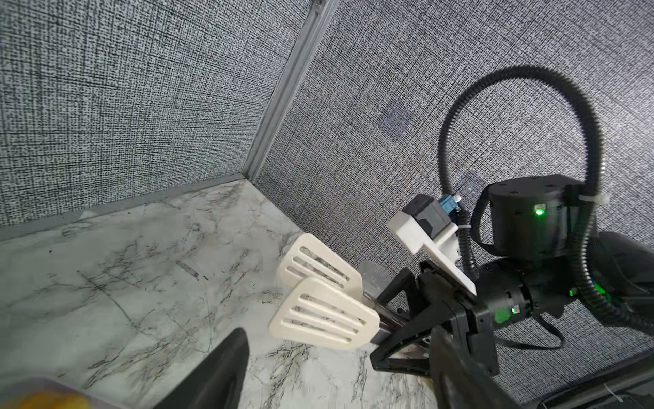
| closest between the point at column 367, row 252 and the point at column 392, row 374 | point at column 392, row 374 |
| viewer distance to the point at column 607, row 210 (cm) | 44.8 |
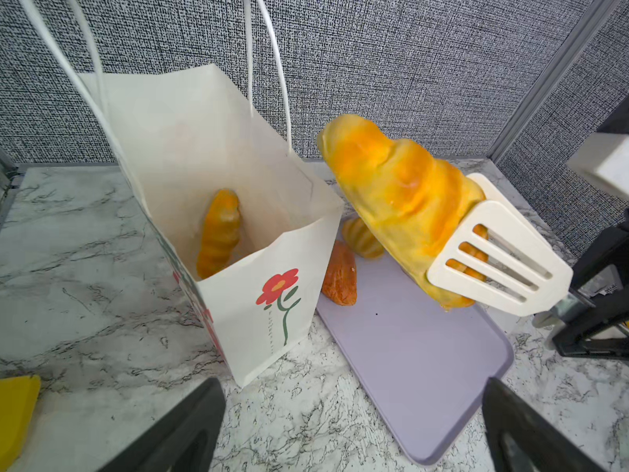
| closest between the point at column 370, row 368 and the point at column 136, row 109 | point at column 136, row 109 |
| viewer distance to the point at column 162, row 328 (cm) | 38.9 |
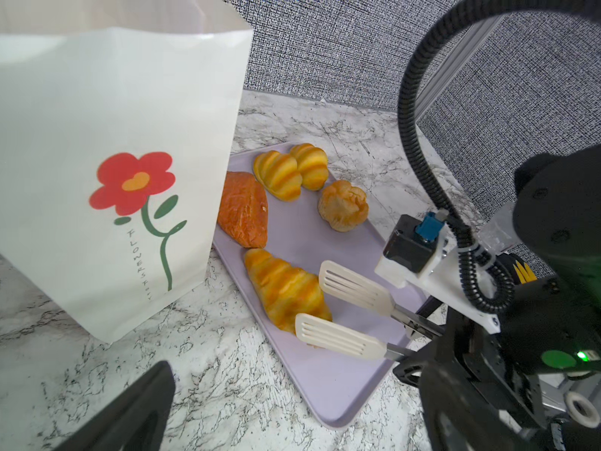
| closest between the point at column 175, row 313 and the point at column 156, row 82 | point at column 156, row 82 |
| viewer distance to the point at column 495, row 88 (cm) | 68.3 |
